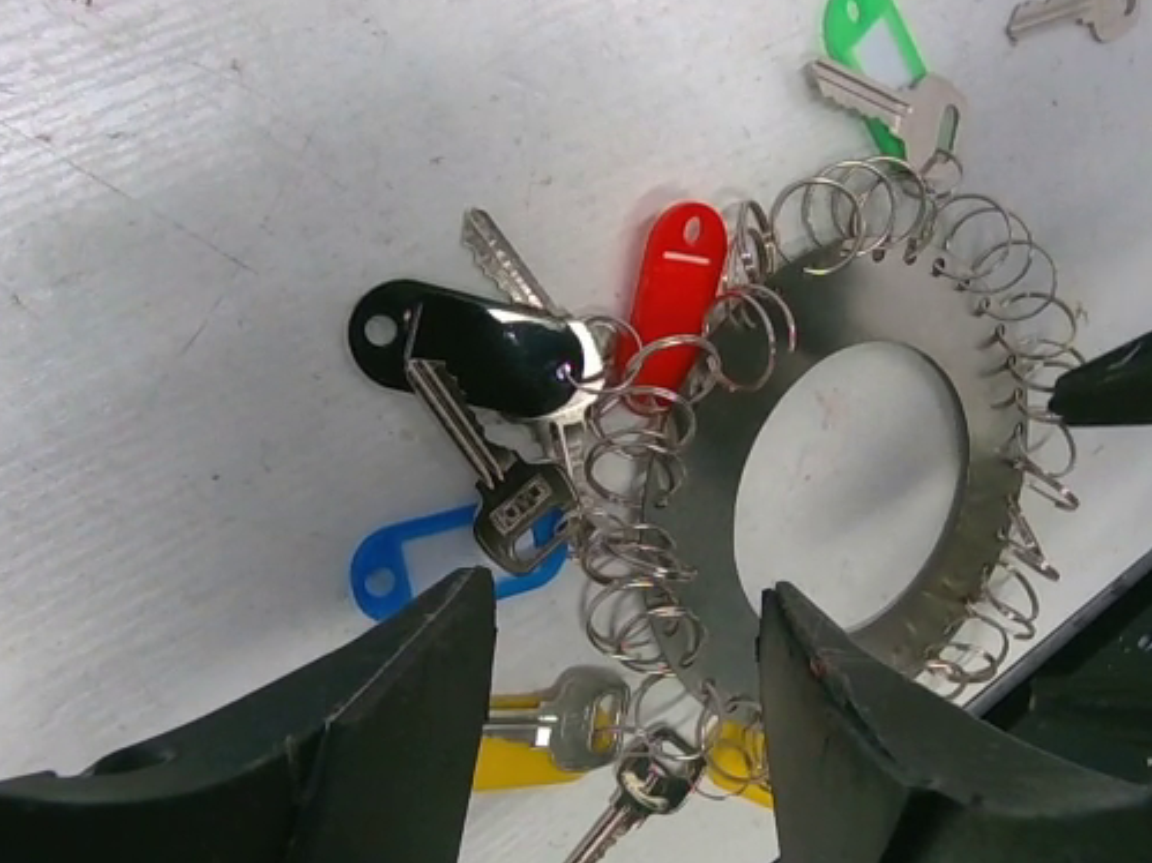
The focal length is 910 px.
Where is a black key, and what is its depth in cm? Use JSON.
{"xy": [511, 358], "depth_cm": 18.8}
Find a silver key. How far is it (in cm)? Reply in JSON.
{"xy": [1102, 1], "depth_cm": 25.2}
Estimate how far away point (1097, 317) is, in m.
0.288
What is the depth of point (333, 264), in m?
0.172
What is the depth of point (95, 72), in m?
0.146
